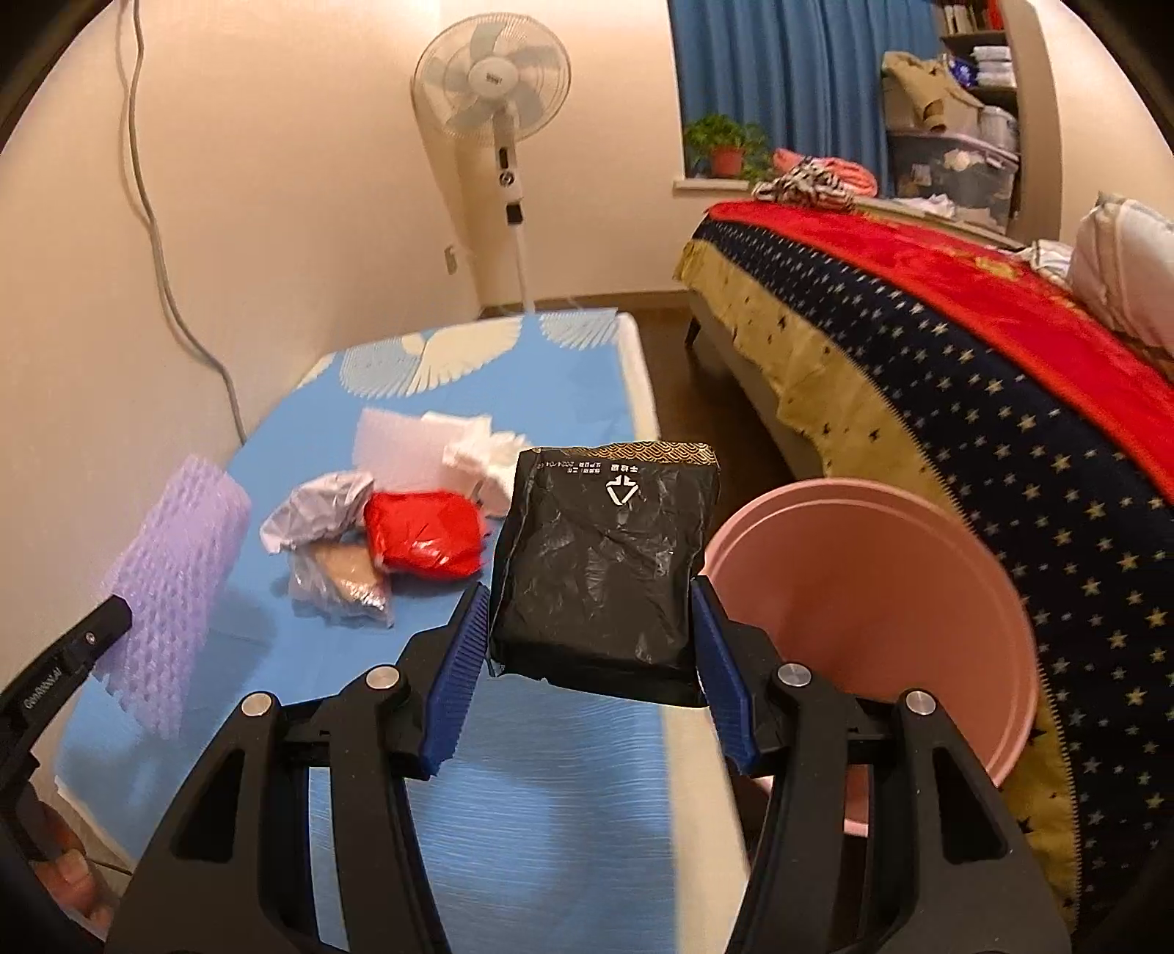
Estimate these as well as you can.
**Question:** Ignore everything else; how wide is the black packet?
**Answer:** About 59 mm, judging by the image.

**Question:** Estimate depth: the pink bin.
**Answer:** Depth: 310 mm.

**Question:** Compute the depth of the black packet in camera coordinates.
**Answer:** Depth: 131 mm.

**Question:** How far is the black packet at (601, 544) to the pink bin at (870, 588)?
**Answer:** Somewhere around 298 mm.

